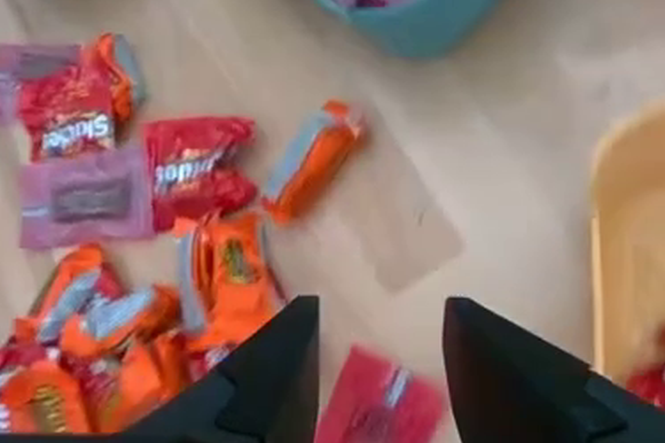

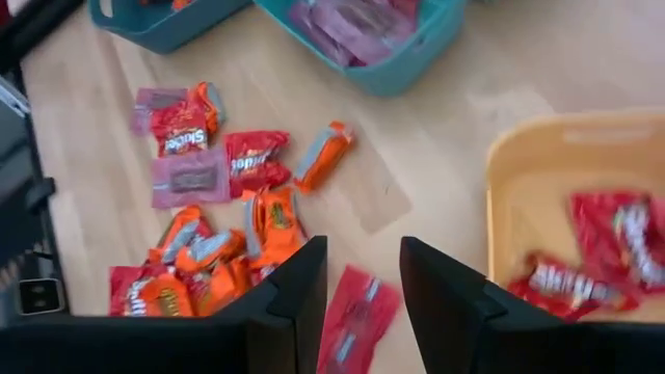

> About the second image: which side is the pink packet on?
left
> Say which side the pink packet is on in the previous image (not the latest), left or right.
left
